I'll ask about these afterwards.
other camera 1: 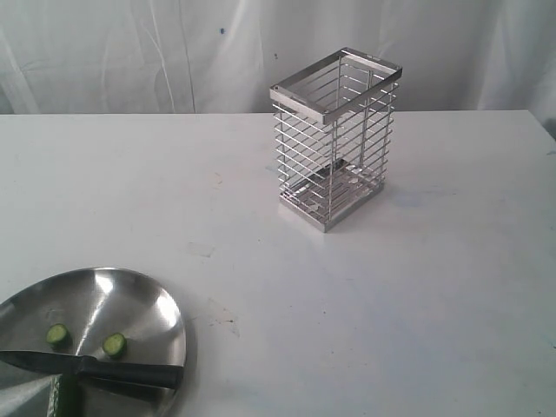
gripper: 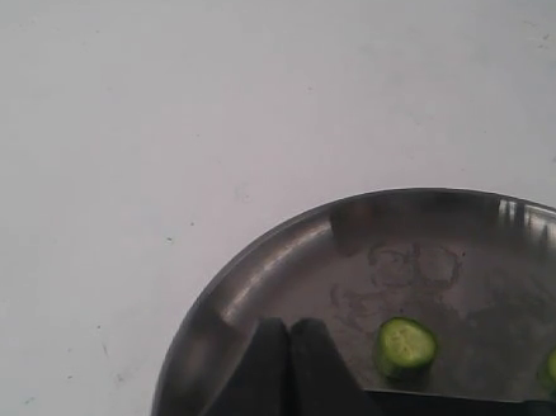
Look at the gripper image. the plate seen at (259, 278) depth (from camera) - 296 mm
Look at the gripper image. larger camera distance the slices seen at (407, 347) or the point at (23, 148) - the point at (23, 148)
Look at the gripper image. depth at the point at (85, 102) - 410 mm
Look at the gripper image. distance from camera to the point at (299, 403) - 88 mm
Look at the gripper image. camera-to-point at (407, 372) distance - 259 mm
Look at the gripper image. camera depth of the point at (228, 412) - 83 mm
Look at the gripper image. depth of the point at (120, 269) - 300 mm
